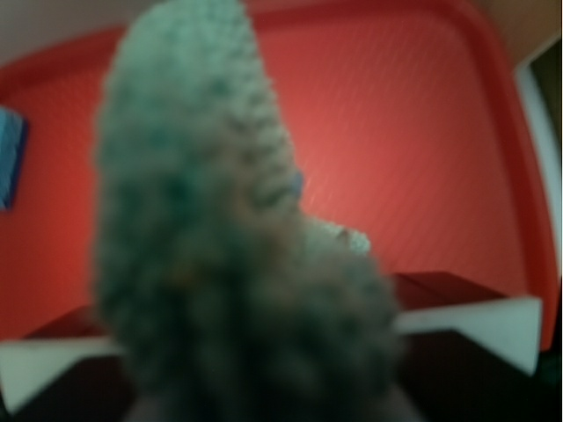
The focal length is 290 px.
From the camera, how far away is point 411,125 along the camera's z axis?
197mm

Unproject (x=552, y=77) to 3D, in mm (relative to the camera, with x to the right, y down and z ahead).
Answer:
(219, -106, 192)

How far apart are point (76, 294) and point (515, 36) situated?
35.2cm

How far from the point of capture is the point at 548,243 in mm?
174

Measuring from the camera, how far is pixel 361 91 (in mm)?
201

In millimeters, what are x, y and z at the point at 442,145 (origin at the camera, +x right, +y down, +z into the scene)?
(120, -48, 194)

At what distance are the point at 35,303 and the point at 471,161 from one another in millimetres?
325

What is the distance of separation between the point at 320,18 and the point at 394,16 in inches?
2.15

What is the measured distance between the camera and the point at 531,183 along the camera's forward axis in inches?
7.01

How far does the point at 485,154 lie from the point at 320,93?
0.404 feet

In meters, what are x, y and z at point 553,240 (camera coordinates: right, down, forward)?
(0.190, 0.017, 0.173)

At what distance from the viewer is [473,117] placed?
0.20 m

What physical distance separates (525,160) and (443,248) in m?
0.08

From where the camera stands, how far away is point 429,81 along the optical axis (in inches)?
7.84

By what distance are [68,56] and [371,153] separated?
0.23 meters

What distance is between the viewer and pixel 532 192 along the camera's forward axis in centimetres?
17.8

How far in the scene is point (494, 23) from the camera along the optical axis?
0.18 m

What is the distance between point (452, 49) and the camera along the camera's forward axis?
201 millimetres
